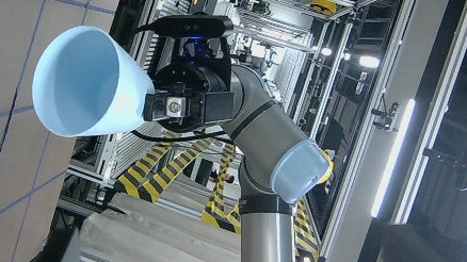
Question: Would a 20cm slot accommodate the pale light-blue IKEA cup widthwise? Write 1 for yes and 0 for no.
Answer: 1

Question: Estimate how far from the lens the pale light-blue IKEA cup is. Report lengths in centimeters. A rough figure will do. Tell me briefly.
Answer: 38cm from the camera.

